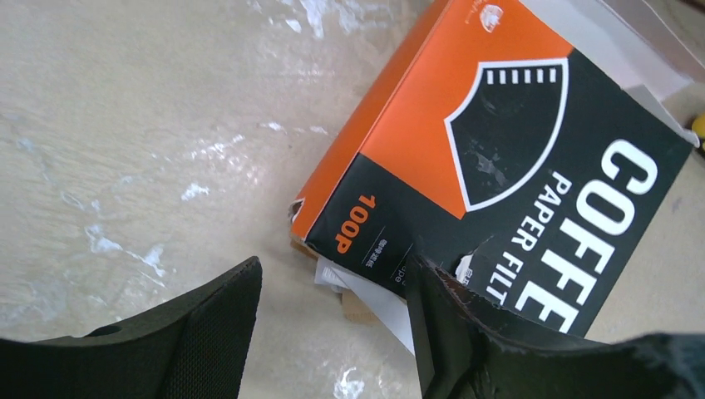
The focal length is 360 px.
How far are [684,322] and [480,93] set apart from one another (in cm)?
22.0

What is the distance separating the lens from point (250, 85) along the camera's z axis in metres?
0.181

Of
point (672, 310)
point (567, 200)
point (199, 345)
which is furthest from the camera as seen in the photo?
point (672, 310)

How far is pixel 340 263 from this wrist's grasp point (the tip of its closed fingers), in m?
0.011

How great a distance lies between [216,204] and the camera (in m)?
0.179

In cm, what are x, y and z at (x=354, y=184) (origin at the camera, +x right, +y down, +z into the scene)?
(-0.1, -0.7, 13.6)

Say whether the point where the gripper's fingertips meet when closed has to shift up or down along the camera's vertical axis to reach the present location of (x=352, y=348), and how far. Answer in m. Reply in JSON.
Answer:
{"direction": "down", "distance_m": 0.054}

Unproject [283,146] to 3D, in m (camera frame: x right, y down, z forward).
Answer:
(-0.039, -0.029, 0.184)

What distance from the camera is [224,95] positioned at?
17.9cm

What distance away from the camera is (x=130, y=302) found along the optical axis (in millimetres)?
174

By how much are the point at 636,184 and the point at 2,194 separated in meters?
0.289

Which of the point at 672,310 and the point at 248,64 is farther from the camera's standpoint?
the point at 672,310

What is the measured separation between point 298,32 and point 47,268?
16.7cm

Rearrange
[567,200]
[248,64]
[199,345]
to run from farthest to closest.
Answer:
[248,64]
[567,200]
[199,345]

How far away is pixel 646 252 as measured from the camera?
0.729 feet

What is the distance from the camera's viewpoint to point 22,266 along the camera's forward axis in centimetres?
16.5

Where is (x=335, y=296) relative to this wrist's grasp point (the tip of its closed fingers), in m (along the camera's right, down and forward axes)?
(-0.004, 0.025, 0.041)

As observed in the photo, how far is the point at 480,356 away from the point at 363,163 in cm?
8.3

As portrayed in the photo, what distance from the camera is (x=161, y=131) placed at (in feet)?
0.572

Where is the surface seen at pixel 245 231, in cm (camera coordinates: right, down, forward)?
(-5.7, 1.5, 18.2)

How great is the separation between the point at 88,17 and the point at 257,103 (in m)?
0.087

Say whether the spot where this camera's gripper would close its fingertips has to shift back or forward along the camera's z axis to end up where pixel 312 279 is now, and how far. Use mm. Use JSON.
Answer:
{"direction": "forward", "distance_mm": 39}

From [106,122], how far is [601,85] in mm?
227

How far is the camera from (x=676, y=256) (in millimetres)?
226

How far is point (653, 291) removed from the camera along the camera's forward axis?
8.82 inches

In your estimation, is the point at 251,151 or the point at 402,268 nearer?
the point at 402,268

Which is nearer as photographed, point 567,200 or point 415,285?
point 415,285
